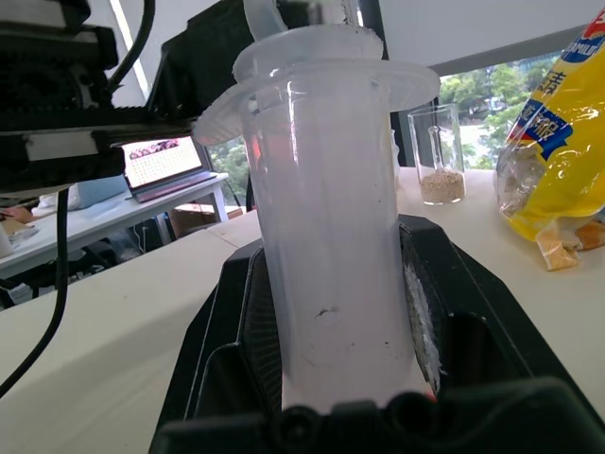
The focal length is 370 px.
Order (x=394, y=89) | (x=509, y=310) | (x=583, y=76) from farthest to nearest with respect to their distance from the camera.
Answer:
(x=583, y=76)
(x=394, y=89)
(x=509, y=310)

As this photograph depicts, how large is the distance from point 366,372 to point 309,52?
0.069 m

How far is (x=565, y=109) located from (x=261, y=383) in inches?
11.89

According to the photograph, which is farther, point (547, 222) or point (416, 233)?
point (547, 222)

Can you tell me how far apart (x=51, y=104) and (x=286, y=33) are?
0.070m

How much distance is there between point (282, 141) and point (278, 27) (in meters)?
0.026

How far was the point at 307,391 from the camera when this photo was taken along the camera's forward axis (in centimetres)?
8.3

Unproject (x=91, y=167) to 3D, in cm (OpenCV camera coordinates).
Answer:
(-6.3, -1.8, 11.3)

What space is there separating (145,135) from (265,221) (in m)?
0.067

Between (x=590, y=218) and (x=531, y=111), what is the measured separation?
9.8 centimetres

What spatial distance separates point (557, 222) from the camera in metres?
0.270

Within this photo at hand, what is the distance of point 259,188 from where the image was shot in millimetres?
82

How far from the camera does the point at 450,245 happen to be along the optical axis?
7.4cm

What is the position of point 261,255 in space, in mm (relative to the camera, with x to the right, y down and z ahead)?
(-8, 7, 86)

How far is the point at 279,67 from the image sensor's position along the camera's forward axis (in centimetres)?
7.7

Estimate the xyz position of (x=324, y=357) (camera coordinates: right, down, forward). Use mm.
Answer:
(6, 29, 81)

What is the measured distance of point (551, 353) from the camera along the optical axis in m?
0.061

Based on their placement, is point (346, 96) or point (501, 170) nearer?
point (346, 96)

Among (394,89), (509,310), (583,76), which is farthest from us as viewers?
(583,76)

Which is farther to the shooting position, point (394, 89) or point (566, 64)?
point (566, 64)

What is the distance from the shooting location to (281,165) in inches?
3.04

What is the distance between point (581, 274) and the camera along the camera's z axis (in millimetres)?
282

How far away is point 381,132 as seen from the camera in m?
0.079
